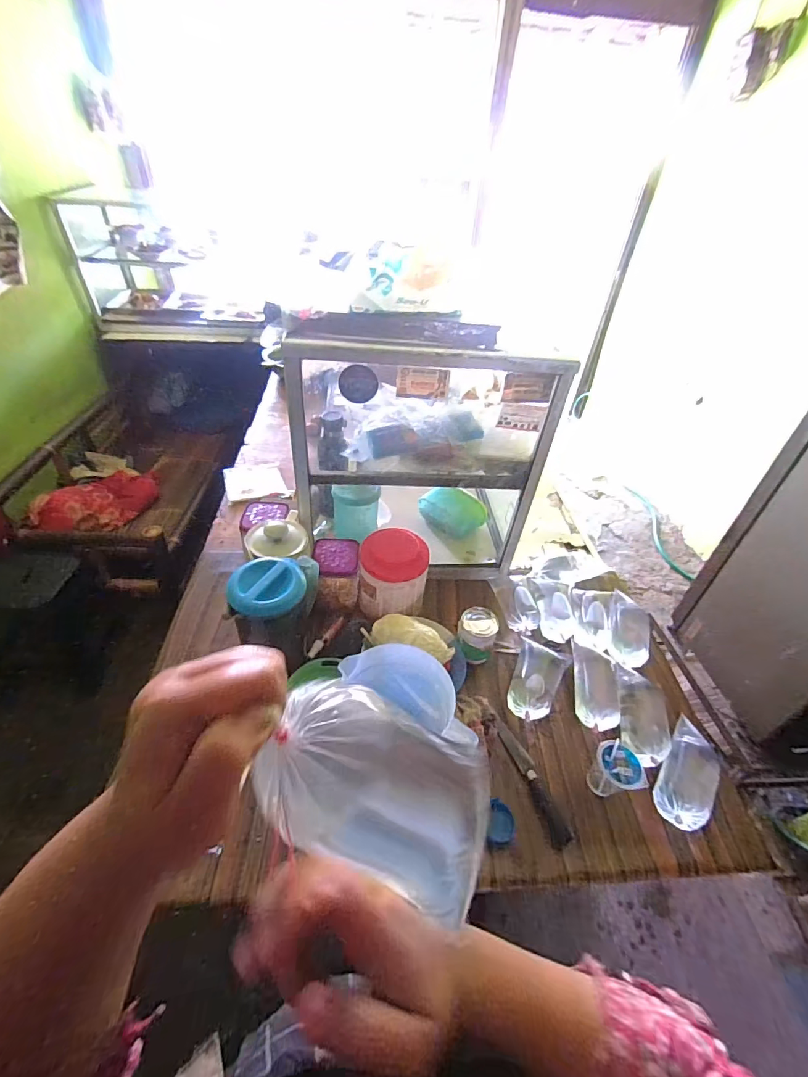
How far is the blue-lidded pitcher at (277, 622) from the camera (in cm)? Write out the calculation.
Opposite edges: (291, 558), (291, 673)
Actual size: about 20.8 cm
Size in pixels = 673 - 558 = 115 px
Focal length: about 440 px
Distance from the camera = focal length * actual size / size in pixels = 440 * 20.8 / 115 = 79.6 cm
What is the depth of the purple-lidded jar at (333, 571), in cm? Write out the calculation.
Opposite edges: (336, 538), (334, 612)
Actual size: about 15.9 cm
Size in pixels = sqrt((336 - 334)^2 + (612 - 538)^2) = 74 px
Distance from the camera = focal length * actual size / size in pixels = 440 * 15.9 / 74 = 94.5 cm
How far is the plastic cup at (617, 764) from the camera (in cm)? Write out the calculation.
Opposite edges: (586, 777), (647, 777)
Actual size: about 10.2 cm
Size in pixels = 647 - 586 = 61 px
Distance from the camera = focal length * actual size / size in pixels = 440 * 10.2 / 61 = 73.6 cm
